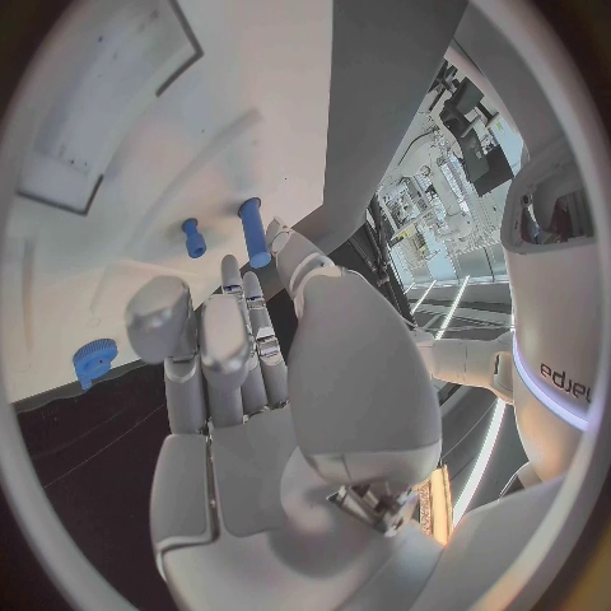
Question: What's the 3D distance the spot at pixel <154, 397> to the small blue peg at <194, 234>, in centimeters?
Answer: About 88.1 centimeters apart.

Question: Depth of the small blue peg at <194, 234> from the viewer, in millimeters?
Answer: Maybe 100 millimeters.

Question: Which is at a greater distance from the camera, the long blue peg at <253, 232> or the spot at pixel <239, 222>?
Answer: The farther one is the spot at pixel <239, 222>.

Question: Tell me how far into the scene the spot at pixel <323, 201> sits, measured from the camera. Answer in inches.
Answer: Maybe 9.2 inches.

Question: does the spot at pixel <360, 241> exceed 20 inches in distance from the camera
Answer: yes

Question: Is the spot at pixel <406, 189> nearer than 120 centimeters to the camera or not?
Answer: no

